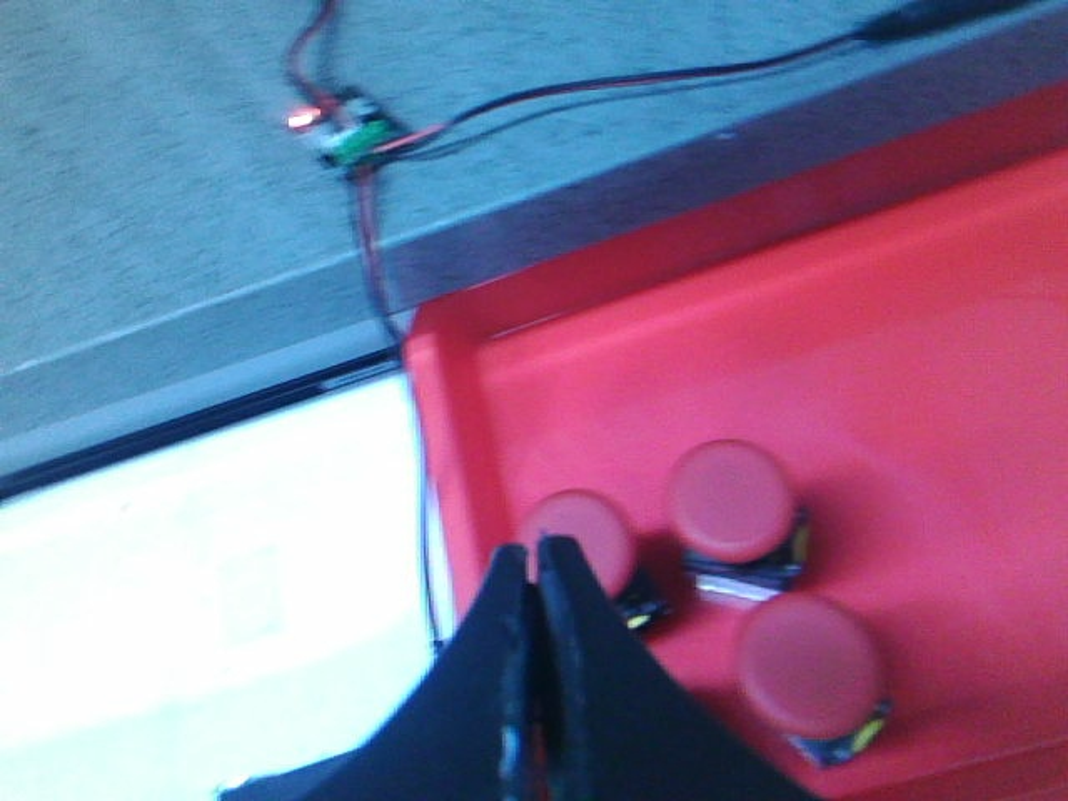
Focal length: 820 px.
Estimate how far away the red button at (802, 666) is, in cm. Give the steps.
Real size ≈ 3.6 cm
Edge pixels: (738, 666), (881, 666)
Size in pixels = 881 - 738 = 143 px
Distance from the camera = focal length · real size / size in pixels = 820 · 3.6 / 143 = 20.6 cm
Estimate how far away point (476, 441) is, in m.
0.350
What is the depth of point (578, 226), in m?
0.315
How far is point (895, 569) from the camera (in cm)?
29.3
